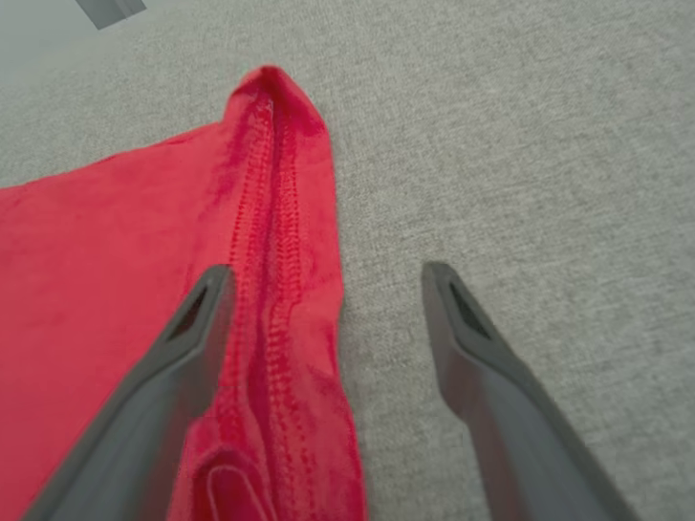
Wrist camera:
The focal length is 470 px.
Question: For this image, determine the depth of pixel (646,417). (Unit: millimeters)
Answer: 98 mm

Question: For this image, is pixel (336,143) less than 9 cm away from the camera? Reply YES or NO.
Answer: NO

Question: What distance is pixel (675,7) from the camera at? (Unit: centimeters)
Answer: 15.3 cm

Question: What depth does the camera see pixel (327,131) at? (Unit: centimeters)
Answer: 15.4 cm

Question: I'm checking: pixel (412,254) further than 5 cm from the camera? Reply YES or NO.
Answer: YES

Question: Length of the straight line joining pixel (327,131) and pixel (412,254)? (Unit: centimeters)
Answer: 5.4 cm

